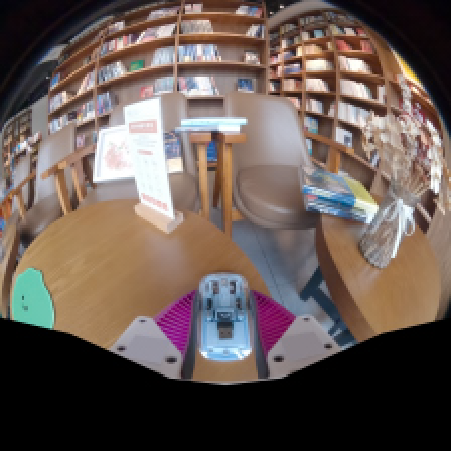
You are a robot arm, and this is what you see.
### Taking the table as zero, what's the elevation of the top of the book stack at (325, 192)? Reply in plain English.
Its top is 52 mm up.

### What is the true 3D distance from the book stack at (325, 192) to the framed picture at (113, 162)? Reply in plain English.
Looks like 867 mm.

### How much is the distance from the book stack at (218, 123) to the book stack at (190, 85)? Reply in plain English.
Roughly 1231 mm in a straight line.

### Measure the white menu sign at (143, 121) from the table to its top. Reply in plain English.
Its top is 209 mm up.

